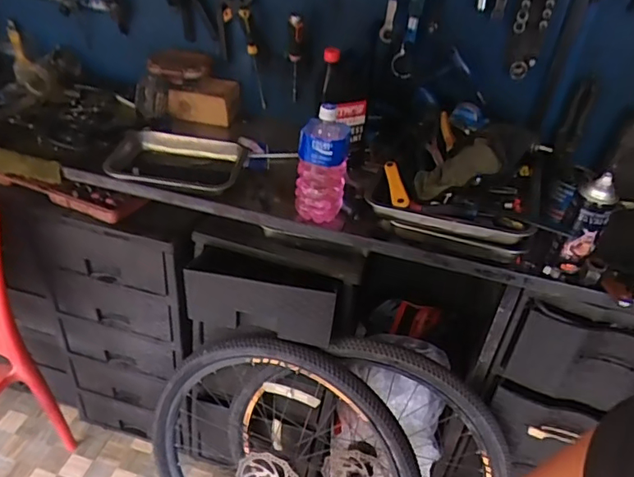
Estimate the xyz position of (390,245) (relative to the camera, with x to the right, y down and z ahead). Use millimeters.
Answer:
(127, 12, 899)

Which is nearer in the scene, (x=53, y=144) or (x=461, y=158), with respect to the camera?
(x=461, y=158)

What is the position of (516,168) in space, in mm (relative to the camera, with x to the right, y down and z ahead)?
(385, -135, 998)

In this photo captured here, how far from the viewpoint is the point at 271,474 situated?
1.120 metres

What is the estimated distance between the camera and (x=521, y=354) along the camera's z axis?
0.979 meters

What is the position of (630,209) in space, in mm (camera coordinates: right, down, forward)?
(657, -61, 1087)

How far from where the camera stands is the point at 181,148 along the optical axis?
112.5cm

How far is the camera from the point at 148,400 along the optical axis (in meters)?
1.398

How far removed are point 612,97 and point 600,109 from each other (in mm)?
31

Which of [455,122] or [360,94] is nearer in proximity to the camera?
[455,122]

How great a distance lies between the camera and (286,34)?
3.752 feet

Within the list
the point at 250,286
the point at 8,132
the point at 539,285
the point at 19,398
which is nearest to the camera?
the point at 539,285

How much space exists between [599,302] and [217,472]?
1.082 m

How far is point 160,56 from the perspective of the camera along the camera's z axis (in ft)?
3.956

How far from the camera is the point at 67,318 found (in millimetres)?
1285

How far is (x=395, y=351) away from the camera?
1.036 meters

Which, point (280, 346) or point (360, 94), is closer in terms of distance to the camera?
point (280, 346)

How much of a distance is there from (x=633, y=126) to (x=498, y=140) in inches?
11.59

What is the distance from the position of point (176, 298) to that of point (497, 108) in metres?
0.803

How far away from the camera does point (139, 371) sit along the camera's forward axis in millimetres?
1336

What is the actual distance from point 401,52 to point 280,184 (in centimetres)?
38.9

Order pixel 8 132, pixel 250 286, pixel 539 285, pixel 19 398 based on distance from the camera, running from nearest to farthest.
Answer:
1. pixel 539 285
2. pixel 250 286
3. pixel 8 132
4. pixel 19 398

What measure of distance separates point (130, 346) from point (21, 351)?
0.239 m
